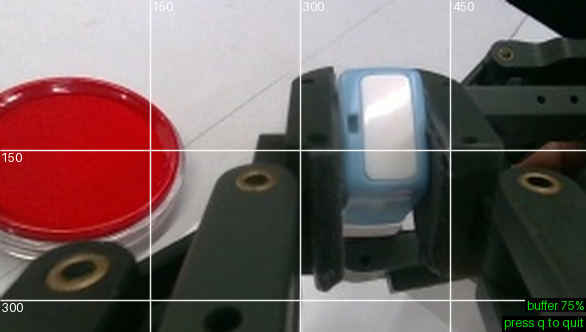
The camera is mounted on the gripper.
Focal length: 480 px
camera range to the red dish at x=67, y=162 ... 187 mm
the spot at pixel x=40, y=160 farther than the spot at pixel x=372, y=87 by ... 86 mm
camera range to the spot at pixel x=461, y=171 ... 82 mm
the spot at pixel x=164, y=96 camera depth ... 239 mm
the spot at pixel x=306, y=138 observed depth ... 86 mm
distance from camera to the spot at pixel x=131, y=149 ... 198 mm
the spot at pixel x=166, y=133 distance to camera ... 206 mm
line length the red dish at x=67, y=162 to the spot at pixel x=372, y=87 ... 134 mm
